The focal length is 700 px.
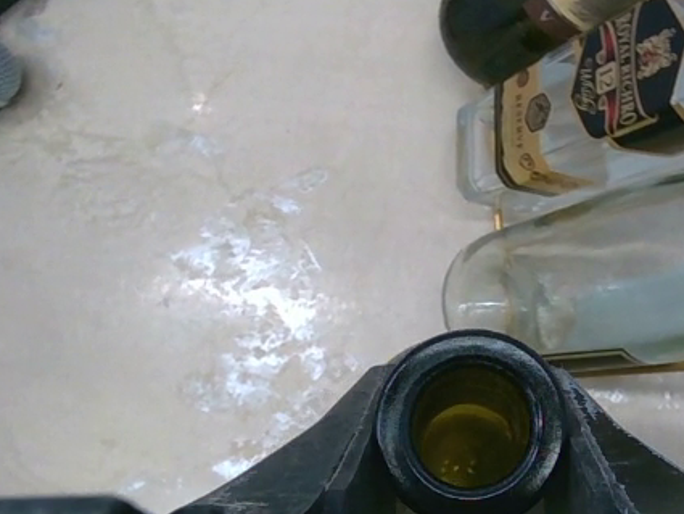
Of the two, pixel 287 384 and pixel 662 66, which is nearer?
pixel 662 66

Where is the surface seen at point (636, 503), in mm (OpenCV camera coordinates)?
(33, 28, 74)

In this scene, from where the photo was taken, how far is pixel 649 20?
28.0 centimetres

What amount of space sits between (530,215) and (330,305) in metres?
0.14

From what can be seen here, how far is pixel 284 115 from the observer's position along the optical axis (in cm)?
48.6

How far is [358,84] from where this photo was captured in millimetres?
476

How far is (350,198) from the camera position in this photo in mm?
462

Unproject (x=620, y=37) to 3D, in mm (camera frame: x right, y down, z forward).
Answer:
(121, -96, 294)

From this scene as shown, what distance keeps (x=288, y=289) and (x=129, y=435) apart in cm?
13.8

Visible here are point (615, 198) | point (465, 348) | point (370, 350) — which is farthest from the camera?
point (370, 350)

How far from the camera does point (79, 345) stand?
0.49 m

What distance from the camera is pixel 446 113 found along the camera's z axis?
0.46 m

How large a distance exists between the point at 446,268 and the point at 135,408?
8.59 inches

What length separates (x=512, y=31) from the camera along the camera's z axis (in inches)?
14.67

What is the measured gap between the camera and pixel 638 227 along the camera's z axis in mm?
283

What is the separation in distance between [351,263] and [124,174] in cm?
17.0

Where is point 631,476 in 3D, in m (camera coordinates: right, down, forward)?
(0.037, 0.028, 0.083)

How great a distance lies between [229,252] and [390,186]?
0.372 ft

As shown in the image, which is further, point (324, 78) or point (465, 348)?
point (324, 78)

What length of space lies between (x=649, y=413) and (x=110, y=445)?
0.34m

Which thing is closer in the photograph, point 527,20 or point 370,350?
point 527,20

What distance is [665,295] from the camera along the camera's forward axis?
0.873 ft

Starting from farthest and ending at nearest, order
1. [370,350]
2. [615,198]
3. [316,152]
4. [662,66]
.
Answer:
1. [316,152]
2. [370,350]
3. [615,198]
4. [662,66]
